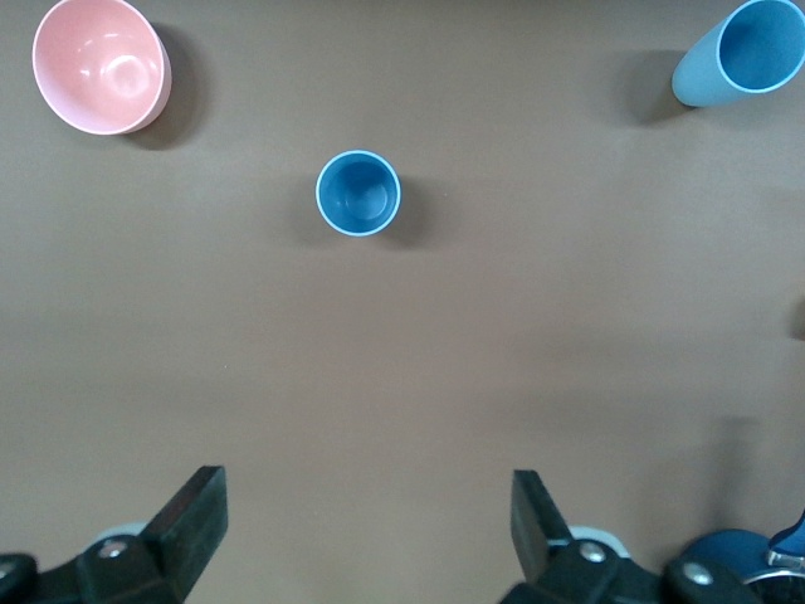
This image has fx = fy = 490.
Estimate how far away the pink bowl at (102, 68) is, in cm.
49.7
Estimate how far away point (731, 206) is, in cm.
54.6
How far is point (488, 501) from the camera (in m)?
0.618
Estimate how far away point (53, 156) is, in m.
0.563
